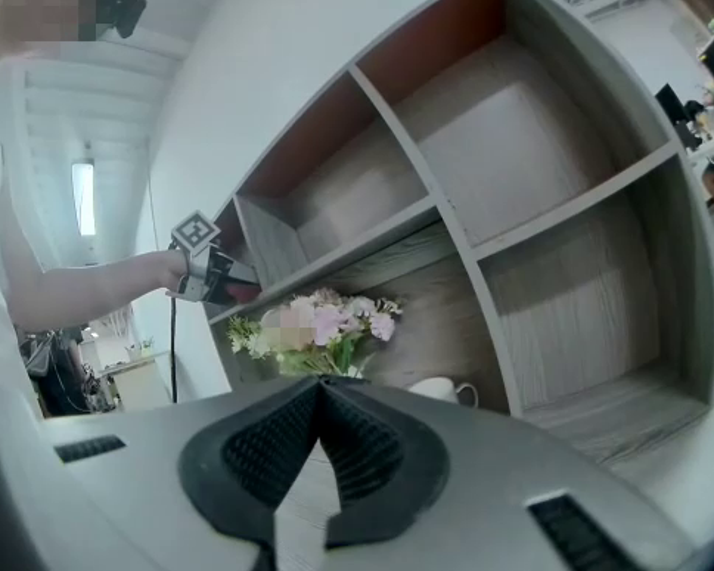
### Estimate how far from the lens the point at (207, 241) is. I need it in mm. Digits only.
313

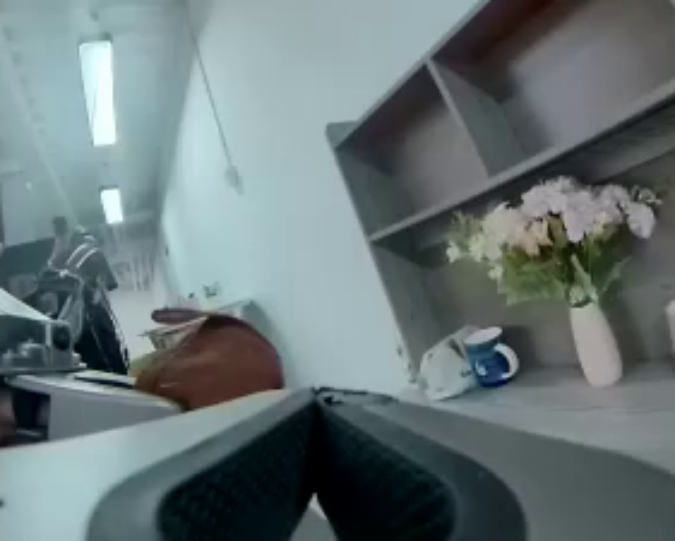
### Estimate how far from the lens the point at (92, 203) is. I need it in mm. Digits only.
4081

